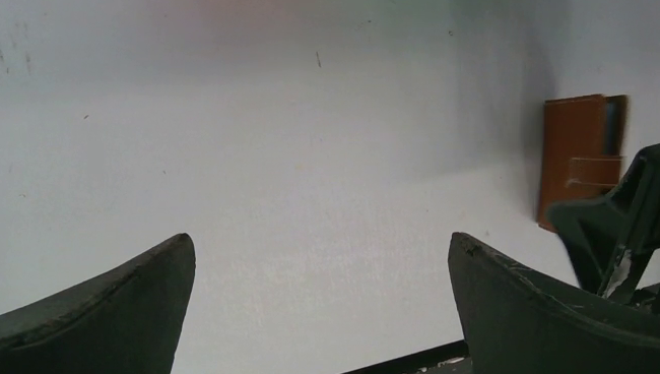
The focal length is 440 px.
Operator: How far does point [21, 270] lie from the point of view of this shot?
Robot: 265mm.
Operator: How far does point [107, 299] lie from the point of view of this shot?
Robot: 90mm.
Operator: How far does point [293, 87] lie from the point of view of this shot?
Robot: 299mm.
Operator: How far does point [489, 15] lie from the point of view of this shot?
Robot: 335mm.
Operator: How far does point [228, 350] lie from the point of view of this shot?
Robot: 310mm.
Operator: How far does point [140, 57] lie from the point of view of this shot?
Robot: 270mm.
